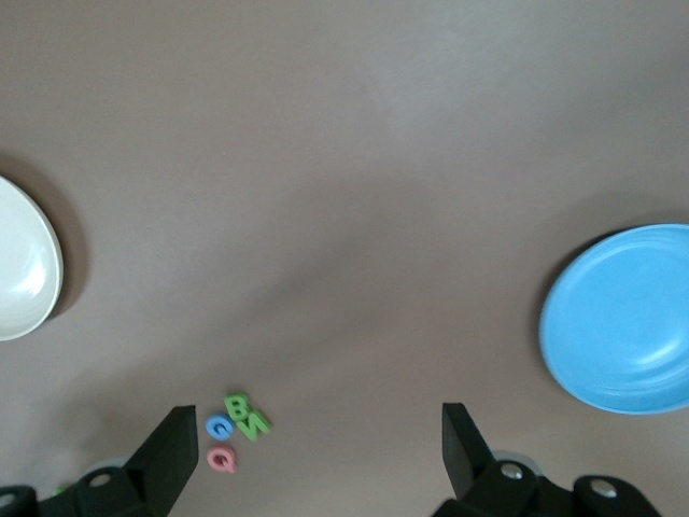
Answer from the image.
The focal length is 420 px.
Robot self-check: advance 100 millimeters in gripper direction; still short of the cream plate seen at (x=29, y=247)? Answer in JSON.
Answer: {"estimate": true}
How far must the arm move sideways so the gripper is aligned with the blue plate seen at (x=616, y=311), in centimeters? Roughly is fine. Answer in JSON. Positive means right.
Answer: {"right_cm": 28}
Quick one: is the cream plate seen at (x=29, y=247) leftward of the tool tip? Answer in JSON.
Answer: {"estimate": true}
